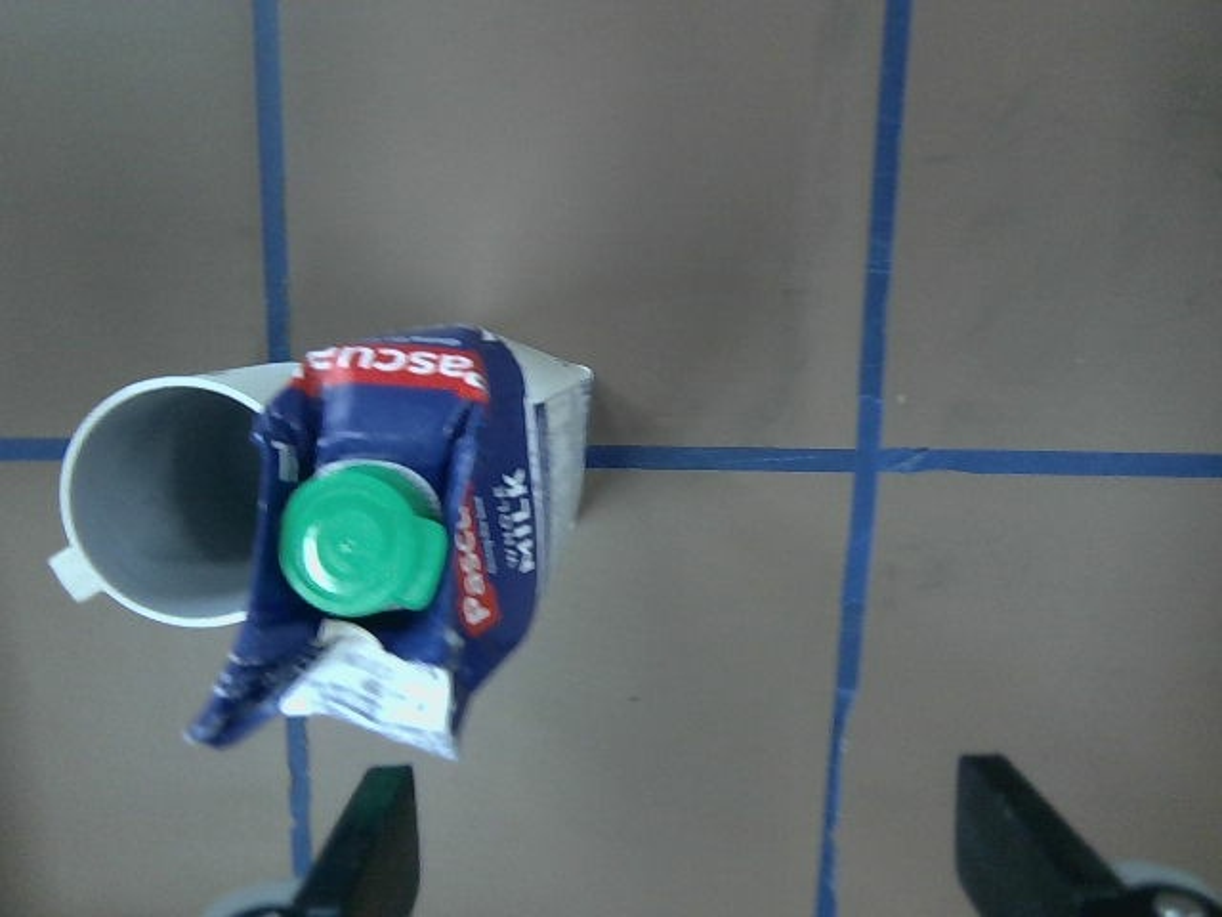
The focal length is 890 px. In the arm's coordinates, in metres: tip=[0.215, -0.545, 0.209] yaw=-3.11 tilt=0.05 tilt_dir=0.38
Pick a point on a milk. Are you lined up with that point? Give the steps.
Milk: at (401, 535)
Where the gripper would land: (669, 528)
Gap right in the picture ~ -0.055 m
Gap up in the picture ~ 0.041 m
Picture right, in the arm's axes = (cos(yaw), sin(yaw)) = (cos(-3.11), sin(-3.11)) = (-1.000, -0.032)
Picture up, in the arm's axes = (-sin(yaw), cos(yaw)) = (0.032, -1.000)
Move = gap right * picture right + gap up * picture up = -0.055 * (-1.000, -0.032) + 0.041 * (0.032, -1.000) = (0.056, -0.039) m
Target = tip + move = (0.215, -0.545) + (0.056, -0.039) = (0.271, -0.584) m
Distance to move = sqrt(0.056**2 + (-0.039)**2) = 0.068 m
Lined up (within 0.02 m)? 0.068 >= 0.02, so no
